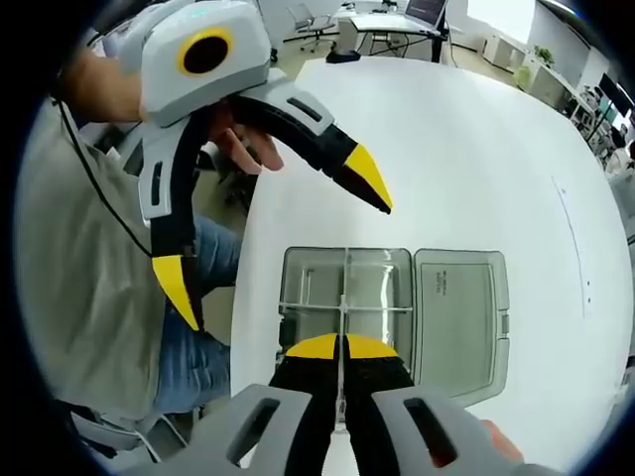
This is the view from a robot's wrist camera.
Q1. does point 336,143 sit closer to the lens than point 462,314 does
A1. Yes

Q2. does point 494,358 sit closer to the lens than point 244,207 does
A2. Yes

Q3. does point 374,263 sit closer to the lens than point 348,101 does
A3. Yes

